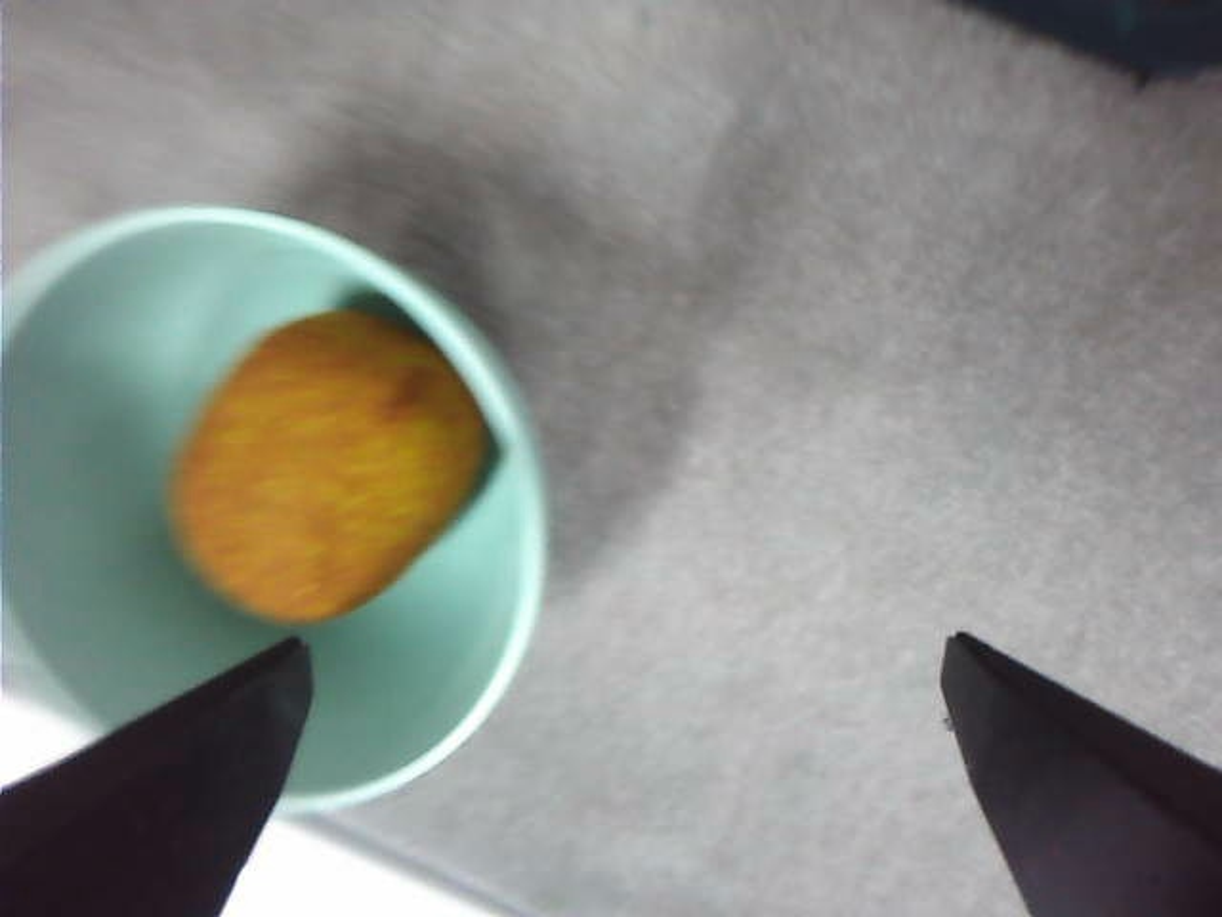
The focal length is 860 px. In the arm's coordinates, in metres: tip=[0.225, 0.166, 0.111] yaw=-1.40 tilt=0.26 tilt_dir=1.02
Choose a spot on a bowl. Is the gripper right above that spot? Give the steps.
Bowl: pixel (134, 316)
Spot straight below the gripper: (699, 507)
Error right in the image ≈ -0.113 m
Error up in the image ≈ 0.044 m
Image right, in the arm's axes = (cos(yaw), sin(yaw)) = (cos(-1.40), sin(-1.40)) = (0.170, -0.985)
Image up, in the arm's axes = (-sin(yaw), cos(yaw)) = (0.985, 0.170)
Move = error right × image right + error up × image up = -0.113 × (0.170, -0.985) + 0.044 × (0.985, 0.170) = (0.024, 0.119) m
Goal = tip + move = (0.225, 0.166) + (0.024, 0.119) = (0.249, 0.285) m
Distance to move = √(0.024² + 0.119²) = 0.121 m
Lined up (within 0.02 m)? 0.121 ≥ 0.02, so no
